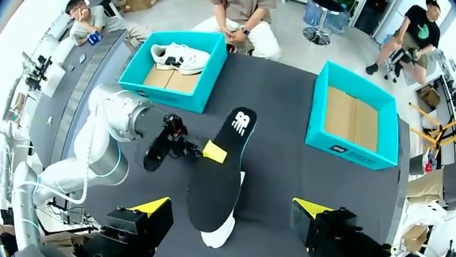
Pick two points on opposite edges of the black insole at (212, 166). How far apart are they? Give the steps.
True span ≈ 7.7 cm
Edge pixels: (196, 162), (239, 173)
Span in the image = √((239 - 196)² + (173 - 162)²) = 44 px
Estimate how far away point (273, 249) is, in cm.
48.1
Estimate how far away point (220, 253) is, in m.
0.491
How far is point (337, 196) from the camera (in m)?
0.505
